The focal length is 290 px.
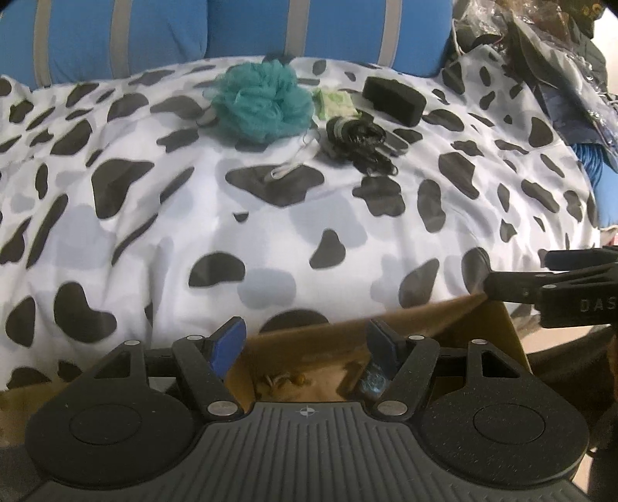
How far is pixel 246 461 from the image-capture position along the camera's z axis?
1.73 inches

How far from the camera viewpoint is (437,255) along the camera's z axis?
0.971 ft

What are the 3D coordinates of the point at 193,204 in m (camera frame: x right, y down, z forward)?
(-0.106, -0.049, 0.252)

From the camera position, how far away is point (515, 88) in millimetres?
448

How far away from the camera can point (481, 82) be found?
0.519m

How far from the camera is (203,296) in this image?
23.4cm

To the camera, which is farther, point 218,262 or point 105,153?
point 105,153

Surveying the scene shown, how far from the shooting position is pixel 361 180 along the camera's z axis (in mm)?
326

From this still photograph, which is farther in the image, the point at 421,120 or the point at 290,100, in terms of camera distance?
the point at 421,120

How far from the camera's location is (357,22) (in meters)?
0.479

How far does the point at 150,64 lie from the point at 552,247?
85.5 cm

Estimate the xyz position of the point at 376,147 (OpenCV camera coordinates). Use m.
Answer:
(0.087, -0.137, 0.333)

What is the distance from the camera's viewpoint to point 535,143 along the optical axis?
0.431 metres

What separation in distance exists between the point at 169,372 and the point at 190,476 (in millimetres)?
51

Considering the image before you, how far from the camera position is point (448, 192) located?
0.332 m

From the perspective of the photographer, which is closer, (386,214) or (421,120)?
(386,214)

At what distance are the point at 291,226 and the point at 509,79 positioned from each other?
0.674 m

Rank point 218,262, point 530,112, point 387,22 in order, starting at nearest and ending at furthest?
point 218,262, point 530,112, point 387,22

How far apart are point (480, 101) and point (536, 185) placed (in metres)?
0.295

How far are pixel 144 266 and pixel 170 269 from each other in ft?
0.080

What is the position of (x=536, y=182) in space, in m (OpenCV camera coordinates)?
(0.437, -0.142, 0.403)

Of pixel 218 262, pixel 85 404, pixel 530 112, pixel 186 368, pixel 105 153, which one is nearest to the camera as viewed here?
pixel 85 404

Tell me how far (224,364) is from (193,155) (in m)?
0.273
